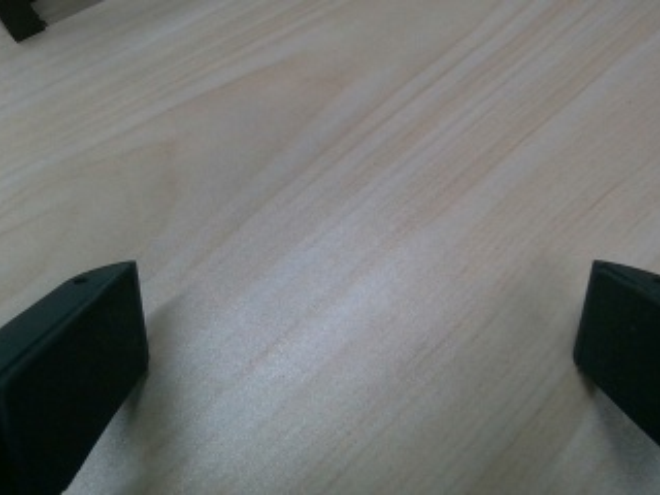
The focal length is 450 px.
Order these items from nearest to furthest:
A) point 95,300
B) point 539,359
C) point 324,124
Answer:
point 95,300 → point 539,359 → point 324,124

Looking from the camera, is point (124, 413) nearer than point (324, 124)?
Yes

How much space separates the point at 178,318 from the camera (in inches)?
5.01

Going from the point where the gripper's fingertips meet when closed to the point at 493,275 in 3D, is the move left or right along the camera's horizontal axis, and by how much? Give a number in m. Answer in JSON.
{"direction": "right", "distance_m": 0.042}

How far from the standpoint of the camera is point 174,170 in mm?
152

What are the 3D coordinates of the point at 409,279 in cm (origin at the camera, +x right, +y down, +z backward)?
(2.3, 0.9, -13.2)

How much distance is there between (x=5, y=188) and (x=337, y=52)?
13.1 cm

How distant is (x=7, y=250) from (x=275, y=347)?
0.09m

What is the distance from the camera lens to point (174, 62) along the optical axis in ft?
0.59

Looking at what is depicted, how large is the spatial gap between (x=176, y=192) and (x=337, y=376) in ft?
0.26

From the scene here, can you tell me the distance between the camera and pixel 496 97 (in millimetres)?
169

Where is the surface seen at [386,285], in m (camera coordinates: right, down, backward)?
(0.017, 0.011, -0.132)

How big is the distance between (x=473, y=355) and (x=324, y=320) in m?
0.04

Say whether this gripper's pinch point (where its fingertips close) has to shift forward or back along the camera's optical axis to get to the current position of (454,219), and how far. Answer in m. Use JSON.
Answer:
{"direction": "forward", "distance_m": 0.029}

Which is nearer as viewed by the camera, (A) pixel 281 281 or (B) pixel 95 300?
(B) pixel 95 300

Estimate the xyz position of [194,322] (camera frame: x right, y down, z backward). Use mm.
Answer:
(-39, 22, -127)

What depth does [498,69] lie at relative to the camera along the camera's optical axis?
0.18m

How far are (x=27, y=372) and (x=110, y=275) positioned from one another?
27 mm

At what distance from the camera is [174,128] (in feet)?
0.53

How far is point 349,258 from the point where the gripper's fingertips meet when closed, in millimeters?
24

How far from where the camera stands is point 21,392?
5.9 cm

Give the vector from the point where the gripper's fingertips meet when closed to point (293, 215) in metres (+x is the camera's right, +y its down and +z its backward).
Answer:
(-0.018, -0.018, -0.030)

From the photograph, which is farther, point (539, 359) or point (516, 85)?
point (516, 85)

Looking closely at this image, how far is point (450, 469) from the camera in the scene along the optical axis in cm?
10.8

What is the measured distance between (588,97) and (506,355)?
0.11 m

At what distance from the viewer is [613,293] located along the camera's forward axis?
86 mm

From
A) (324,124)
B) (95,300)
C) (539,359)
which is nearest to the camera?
(95,300)
